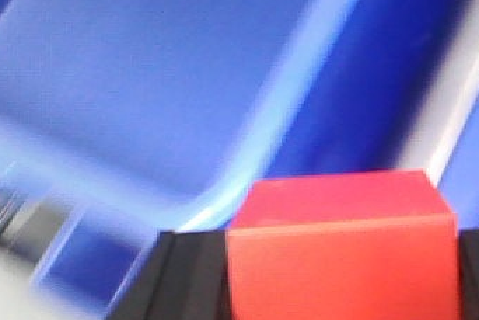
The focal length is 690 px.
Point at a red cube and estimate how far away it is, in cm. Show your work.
Pixel: (345, 260)
Edges: (233, 314), (458, 299)
Apparent span = sqrt((458 - 233)^2 + (314 - 299)^2) = 225 px
True span ≈ 3.3 cm
Depth = focal length * true span / apparent span = 690 * 3.3 / 225 = 10.1 cm
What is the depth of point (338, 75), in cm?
30.1
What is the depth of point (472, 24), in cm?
42.1
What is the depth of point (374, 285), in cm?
10.2
